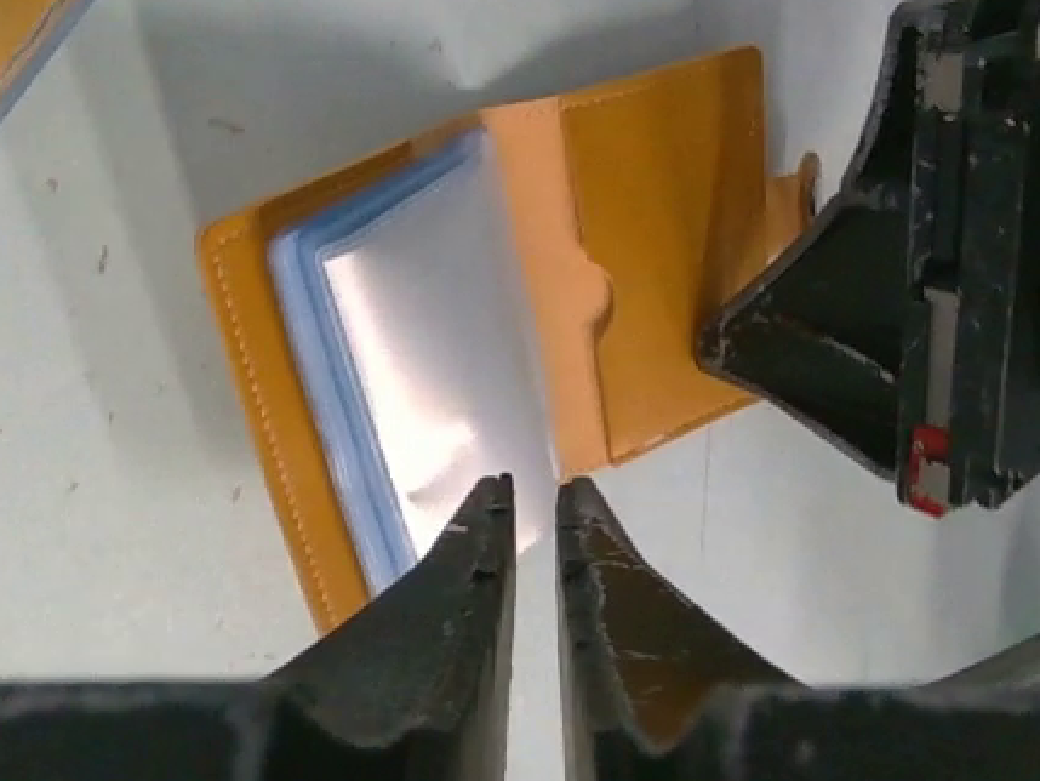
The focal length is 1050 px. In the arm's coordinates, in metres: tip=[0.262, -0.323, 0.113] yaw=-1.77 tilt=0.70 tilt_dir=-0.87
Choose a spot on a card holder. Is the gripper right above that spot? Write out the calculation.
Card holder: at (646, 207)
Going straight down, the gripper lands at: (352, 347)
Offset right in the image ≈ 0.083 m
Offset up in the image ≈ 0.019 m
Image right, in the arm's axes = (cos(yaw), sin(yaw)) = (cos(-1.77), sin(-1.77)) = (-0.198, -0.980)
Image up, in the arm's axes = (-sin(yaw), cos(yaw)) = (0.980, -0.198)
Move = offset right × image right + offset up × image up = 0.083 × (-0.198, -0.980) + 0.019 × (0.980, -0.198) = (0.002, -0.085) m
Target = tip + move = (0.262, -0.323) + (0.002, -0.085) = (0.264, -0.408) m
Distance to move = √(0.002² + (-0.085)²) = 0.085 m
Lined up (within 0.02 m)? 0.085 ≥ 0.02, so no
